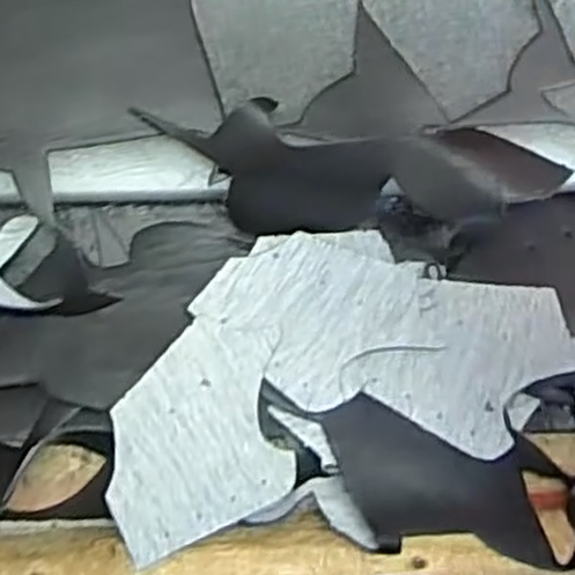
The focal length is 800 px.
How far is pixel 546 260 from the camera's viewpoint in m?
0.51

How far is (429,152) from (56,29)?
9.65 inches

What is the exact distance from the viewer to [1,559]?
0.43m

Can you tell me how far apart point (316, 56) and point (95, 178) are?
0.503ft

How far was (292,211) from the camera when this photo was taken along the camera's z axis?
486 millimetres

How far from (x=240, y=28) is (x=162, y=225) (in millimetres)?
131

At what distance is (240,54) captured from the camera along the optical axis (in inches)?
18.73

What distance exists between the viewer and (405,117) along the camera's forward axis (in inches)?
19.06

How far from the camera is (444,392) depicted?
19.10 inches

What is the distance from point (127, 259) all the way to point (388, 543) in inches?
8.49

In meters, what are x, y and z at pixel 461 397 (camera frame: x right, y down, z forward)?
(0.098, 0.061, 0.485)

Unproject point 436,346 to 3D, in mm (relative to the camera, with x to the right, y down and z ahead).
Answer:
(87, 33, 493)

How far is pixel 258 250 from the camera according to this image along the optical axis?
0.49 metres

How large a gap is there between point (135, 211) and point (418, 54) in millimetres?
201

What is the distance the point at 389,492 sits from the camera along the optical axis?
0.46 meters

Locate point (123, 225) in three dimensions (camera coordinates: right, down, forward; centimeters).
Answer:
(-10.3, -3.9, 49.8)

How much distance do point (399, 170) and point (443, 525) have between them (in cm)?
19.8

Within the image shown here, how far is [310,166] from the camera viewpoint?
46.8cm
